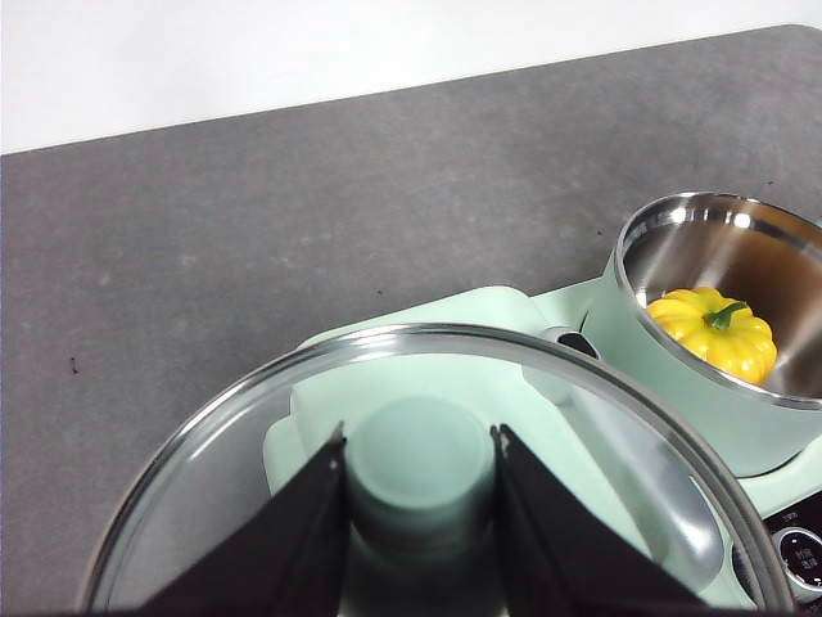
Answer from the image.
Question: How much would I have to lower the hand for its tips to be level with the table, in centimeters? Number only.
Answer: 25.1

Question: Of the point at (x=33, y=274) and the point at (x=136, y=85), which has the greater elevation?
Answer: point at (x=136, y=85)

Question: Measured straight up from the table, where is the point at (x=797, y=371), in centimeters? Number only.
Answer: 7.8

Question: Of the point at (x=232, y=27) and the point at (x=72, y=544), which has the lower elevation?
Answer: point at (x=72, y=544)

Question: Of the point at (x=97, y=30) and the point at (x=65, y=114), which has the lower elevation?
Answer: point at (x=65, y=114)

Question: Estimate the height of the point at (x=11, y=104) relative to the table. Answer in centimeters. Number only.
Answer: 5.0

